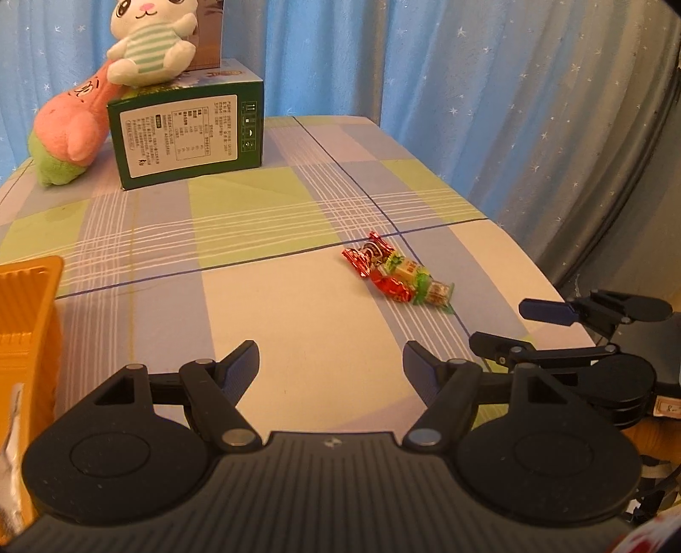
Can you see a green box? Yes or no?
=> Yes.
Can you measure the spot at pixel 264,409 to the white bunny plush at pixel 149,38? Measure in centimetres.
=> 42 cm.
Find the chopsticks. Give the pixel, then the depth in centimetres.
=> I can't find the chopsticks in this picture.
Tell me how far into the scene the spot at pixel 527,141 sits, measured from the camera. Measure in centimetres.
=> 78 cm.
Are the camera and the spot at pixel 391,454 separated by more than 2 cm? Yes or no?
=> Yes.
